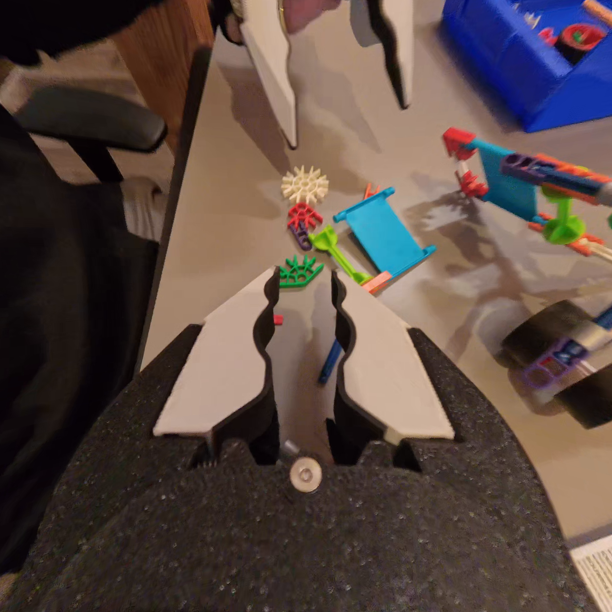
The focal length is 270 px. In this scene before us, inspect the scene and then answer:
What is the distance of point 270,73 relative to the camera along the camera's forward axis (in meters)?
0.16

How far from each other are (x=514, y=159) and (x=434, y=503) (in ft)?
0.55

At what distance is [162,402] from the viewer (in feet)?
0.23

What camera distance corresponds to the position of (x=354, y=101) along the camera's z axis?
25.6 cm

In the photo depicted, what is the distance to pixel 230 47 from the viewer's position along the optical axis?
28.5 centimetres

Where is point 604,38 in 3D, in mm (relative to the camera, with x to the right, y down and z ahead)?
(187, -167, 165)

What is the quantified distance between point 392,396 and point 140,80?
0.83m

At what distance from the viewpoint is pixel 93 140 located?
1.267ft

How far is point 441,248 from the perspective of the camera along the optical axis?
0.20 metres

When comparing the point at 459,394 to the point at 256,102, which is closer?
the point at 459,394

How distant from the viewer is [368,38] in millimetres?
188

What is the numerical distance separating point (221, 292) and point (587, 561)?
247 mm

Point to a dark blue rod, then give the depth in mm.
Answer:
(329,360), 171 mm

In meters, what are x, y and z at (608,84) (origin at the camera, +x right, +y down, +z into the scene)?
(0.231, -0.169, 0.203)

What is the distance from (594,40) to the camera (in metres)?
0.26

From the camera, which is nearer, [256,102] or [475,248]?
[475,248]

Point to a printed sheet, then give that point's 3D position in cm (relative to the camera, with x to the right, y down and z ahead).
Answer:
(605,576), at (14.5, 13.1, 13.4)

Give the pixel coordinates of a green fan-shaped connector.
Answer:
(299, 270)

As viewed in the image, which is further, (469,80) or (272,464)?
(469,80)

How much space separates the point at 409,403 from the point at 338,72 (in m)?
0.33
